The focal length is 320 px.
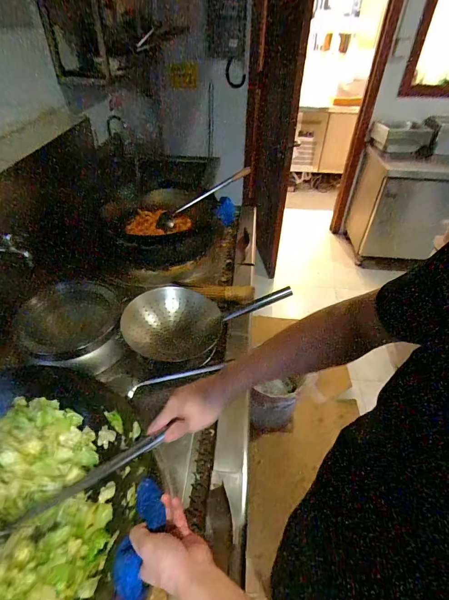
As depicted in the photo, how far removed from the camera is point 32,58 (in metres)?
0.703

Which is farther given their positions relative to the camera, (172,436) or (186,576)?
(172,436)

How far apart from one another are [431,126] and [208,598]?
284.0 cm

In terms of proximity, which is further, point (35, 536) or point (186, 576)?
point (35, 536)

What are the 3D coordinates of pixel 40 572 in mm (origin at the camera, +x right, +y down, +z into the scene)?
(-281, 416, 494)

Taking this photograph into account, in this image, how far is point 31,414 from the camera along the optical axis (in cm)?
65.3

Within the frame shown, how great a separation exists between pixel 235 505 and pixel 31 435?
74.0 cm

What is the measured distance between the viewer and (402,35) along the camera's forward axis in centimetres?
158.6

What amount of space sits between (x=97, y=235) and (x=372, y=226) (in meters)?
1.850

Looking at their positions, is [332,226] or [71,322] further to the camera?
[332,226]

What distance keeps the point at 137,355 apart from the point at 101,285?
28.9cm

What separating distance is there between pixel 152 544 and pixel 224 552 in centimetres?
29.6

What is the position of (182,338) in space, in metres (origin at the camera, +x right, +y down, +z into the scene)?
(-0.132, 0.118, 1.006)

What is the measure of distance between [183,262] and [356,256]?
1714 millimetres

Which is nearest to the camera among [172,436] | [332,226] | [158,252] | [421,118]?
[172,436]

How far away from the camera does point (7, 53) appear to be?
0.702 meters

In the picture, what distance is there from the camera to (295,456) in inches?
53.80

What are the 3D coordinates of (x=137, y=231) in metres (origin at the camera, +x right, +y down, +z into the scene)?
(-0.352, -0.273, 1.301)

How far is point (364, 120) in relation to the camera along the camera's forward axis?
1958mm

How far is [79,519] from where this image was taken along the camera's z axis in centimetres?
58.3

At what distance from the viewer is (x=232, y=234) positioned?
1459mm

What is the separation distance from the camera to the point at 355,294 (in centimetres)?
228.4

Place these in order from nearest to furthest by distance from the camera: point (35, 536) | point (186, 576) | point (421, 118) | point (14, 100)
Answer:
1. point (186, 576)
2. point (35, 536)
3. point (14, 100)
4. point (421, 118)
